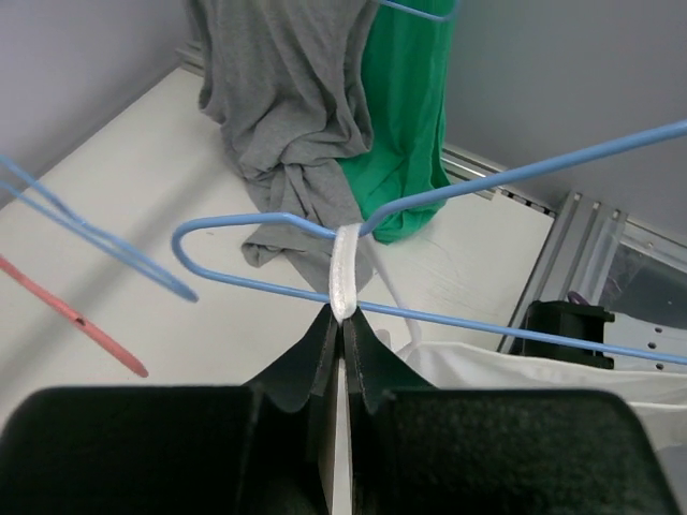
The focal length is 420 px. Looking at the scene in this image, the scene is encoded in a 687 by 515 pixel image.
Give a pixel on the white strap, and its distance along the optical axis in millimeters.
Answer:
(344, 274), 144 millimeters

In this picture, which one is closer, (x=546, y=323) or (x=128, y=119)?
(x=546, y=323)

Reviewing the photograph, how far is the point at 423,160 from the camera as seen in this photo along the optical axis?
0.515 meters

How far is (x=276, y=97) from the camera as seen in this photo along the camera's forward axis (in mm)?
565

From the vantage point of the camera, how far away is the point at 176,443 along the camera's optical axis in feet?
0.103

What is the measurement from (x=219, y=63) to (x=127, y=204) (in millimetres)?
259

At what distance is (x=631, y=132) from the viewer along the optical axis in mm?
531

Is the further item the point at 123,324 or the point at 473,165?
the point at 473,165

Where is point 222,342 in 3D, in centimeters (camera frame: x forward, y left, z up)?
(52.7, 15.4, -9.9)

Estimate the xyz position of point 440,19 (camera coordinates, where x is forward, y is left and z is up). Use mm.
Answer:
(386, -88, 226)

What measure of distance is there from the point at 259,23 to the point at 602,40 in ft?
1.252

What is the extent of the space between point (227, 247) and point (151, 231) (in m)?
0.115

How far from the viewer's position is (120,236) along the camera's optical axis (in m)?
0.599

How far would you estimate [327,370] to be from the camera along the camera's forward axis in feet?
0.292

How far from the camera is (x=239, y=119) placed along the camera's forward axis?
600mm

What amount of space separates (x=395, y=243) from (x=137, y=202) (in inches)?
15.29

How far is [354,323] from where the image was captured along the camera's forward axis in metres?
0.121

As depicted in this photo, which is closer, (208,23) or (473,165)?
(208,23)
